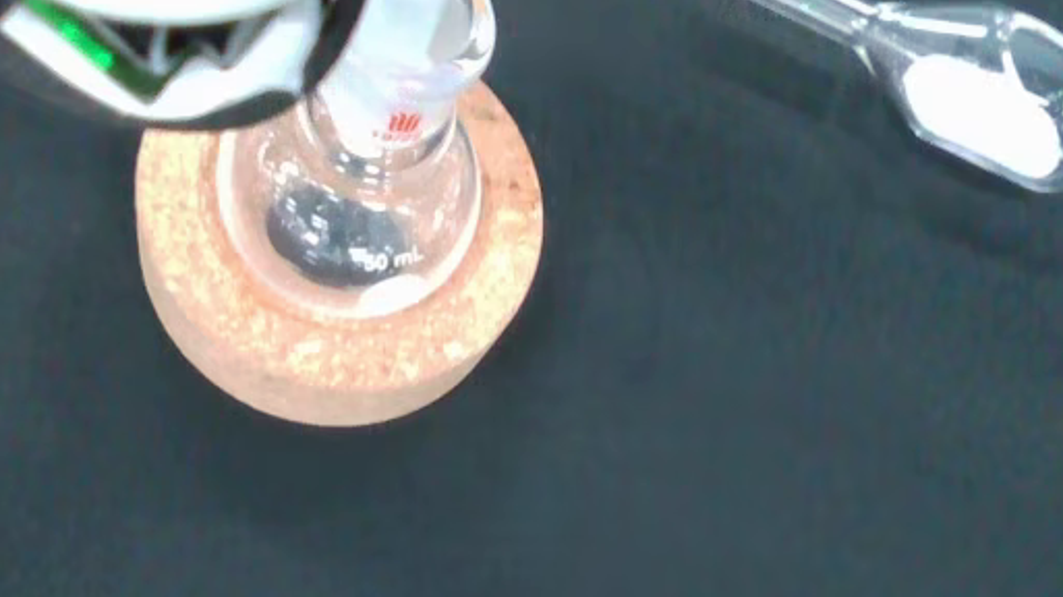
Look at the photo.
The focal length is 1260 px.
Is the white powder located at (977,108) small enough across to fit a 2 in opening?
Yes.

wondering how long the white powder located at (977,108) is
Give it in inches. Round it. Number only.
2

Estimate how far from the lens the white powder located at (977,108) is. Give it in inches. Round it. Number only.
12

